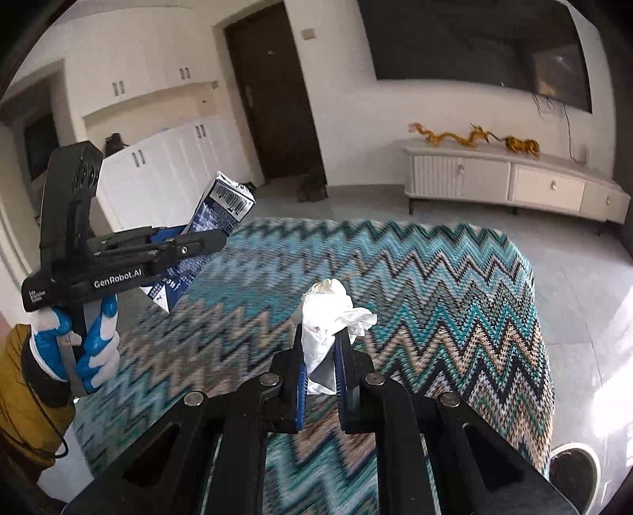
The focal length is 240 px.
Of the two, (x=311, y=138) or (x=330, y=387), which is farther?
(x=311, y=138)

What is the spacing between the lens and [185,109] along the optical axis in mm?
1826

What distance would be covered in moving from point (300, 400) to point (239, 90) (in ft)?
9.434

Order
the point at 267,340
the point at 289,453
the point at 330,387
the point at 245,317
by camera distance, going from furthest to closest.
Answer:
1. the point at 245,317
2. the point at 267,340
3. the point at 289,453
4. the point at 330,387

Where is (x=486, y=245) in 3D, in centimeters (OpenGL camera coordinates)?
(26.2, 3.8, -32.4)

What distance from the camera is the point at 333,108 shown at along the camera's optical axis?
1.380 m

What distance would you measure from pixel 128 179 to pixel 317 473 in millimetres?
1990

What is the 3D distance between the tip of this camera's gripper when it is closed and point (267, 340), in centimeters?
17.0

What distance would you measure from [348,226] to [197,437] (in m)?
0.421

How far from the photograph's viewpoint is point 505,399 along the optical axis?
0.153m

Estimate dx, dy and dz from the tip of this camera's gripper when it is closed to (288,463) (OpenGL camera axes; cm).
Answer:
(-3.0, -13.1, -3.2)

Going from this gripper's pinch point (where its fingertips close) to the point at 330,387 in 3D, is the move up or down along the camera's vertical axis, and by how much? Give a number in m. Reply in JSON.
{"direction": "down", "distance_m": 0.020}

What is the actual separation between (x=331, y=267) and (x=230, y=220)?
0.665ft

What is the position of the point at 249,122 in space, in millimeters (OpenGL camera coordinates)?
(-786, 1604, -2231)

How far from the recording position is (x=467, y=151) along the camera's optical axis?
102.2 centimetres

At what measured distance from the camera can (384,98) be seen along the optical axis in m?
1.206

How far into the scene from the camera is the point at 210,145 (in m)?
1.995

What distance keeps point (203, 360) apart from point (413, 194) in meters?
1.360

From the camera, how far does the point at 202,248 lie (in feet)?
0.571

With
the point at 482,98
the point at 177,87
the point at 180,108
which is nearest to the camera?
the point at 482,98

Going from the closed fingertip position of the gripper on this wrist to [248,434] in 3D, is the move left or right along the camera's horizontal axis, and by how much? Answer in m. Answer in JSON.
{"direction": "left", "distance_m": 0.020}

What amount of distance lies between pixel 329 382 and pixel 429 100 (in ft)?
5.252

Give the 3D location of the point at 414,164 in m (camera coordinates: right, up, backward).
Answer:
(0.510, 0.575, -1.179)

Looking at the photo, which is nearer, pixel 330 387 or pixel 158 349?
pixel 330 387

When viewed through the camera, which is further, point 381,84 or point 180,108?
point 180,108

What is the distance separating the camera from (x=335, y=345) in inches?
4.19

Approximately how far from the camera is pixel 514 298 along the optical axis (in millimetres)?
237
